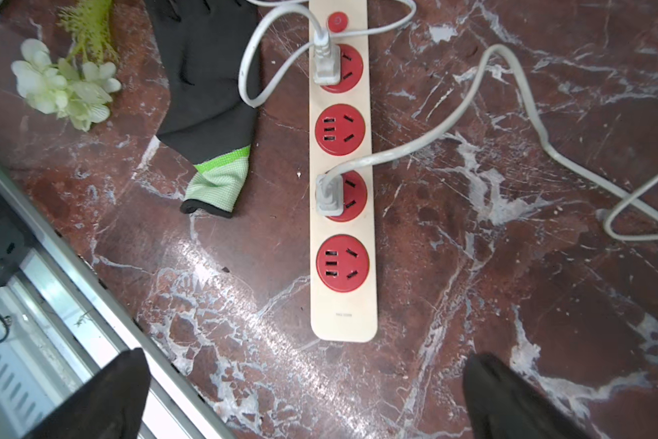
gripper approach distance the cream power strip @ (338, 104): 18.3 centimeters
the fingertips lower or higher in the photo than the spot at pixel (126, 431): higher
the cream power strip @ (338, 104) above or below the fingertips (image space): above
